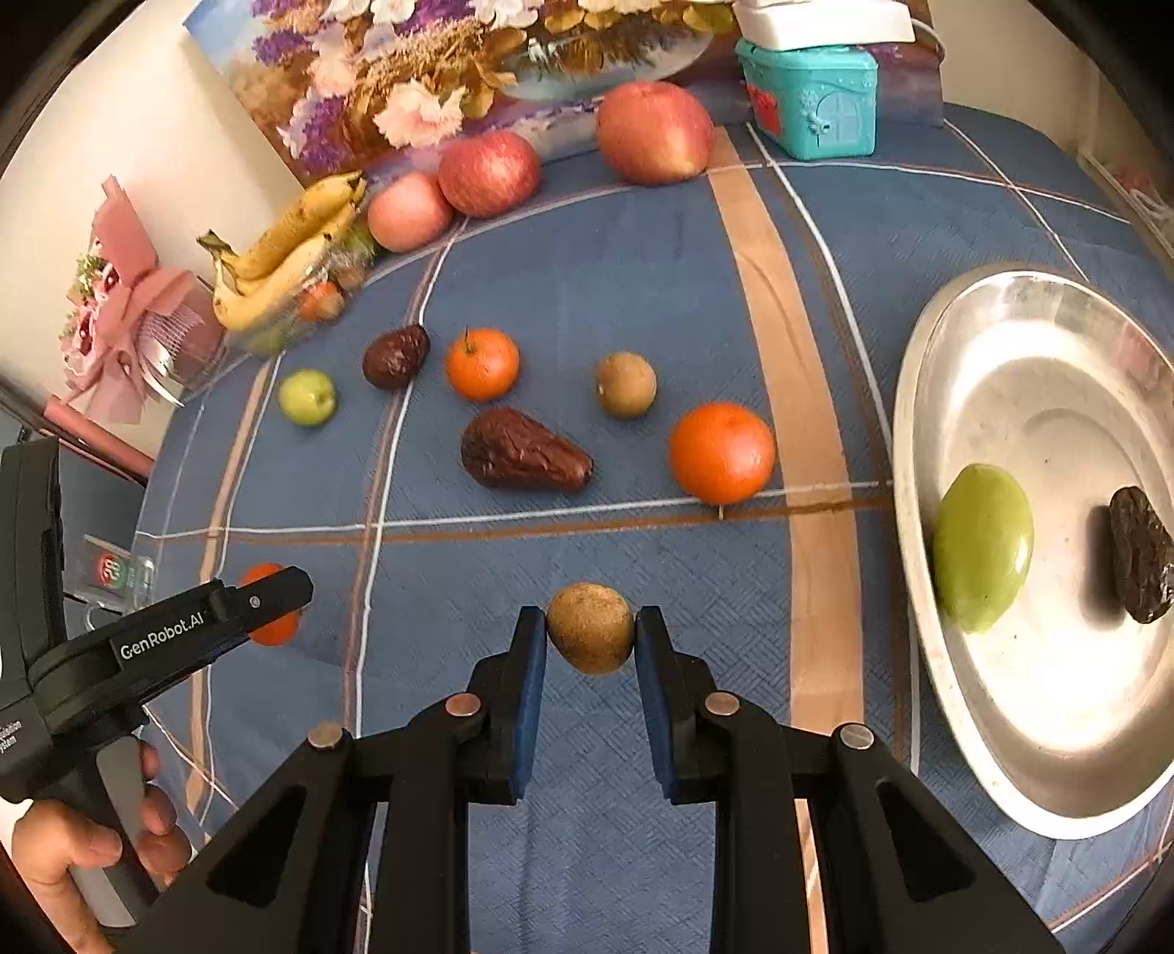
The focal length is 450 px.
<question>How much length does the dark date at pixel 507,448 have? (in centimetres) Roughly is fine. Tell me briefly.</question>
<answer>Estimated 5 centimeters.</answer>
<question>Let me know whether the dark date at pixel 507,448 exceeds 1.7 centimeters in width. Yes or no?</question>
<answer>Yes.</answer>
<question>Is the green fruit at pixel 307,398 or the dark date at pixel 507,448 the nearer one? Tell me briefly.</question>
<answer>That's the dark date.</answer>
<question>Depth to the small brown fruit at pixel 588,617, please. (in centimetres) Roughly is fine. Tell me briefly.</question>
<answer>That's 11 centimeters.</answer>
